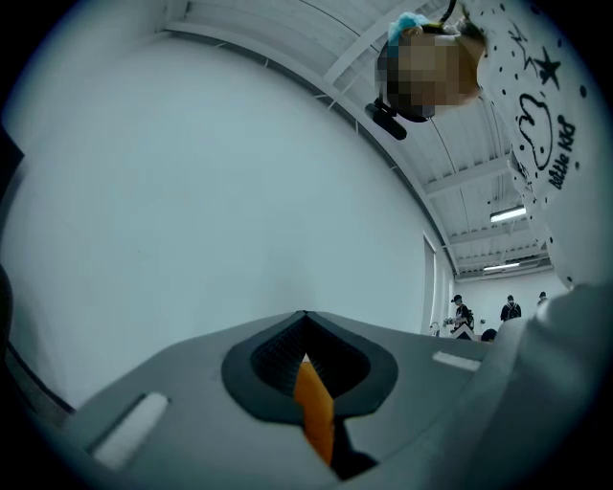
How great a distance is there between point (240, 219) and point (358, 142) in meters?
1.278

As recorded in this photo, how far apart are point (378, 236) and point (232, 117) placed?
114.9 cm

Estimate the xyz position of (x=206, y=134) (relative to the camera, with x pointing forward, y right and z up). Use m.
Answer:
(0.459, -0.427, 0.468)

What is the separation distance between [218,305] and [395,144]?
2.018m

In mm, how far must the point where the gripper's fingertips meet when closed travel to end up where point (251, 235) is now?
465

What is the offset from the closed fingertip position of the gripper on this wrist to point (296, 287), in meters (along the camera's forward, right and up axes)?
(0.465, -0.046, -0.130)

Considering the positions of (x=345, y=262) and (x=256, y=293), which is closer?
(x=256, y=293)

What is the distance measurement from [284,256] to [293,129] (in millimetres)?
748

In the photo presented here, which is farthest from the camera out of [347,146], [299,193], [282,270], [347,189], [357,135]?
[357,135]

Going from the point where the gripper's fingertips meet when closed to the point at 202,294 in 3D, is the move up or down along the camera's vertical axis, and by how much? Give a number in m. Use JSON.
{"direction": "down", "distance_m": 0.113}

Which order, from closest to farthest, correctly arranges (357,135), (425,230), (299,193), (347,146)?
1. (299,193)
2. (347,146)
3. (357,135)
4. (425,230)

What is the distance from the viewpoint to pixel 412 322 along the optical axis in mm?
1120

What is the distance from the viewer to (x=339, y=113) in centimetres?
109.0

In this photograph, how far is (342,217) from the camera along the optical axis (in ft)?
2.610

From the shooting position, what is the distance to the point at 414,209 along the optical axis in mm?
1611

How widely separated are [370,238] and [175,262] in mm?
1003

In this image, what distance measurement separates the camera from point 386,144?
3.818 ft

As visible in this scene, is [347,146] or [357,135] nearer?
[347,146]

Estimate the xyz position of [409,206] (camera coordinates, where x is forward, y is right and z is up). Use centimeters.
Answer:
(150.6, 126.2, 44.7)

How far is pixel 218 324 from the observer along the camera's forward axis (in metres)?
0.399

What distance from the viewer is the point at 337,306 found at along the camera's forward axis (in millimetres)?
667

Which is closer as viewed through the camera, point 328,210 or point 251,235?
point 251,235

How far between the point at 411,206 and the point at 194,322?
7.194 ft

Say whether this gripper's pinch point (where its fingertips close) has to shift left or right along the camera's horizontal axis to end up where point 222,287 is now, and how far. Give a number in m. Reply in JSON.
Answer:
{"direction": "left", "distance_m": 0.285}

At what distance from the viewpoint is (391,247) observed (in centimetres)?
105.0

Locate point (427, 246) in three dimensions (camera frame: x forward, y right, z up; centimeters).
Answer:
(221.5, 226.8, -6.6)

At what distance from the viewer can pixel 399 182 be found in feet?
4.900
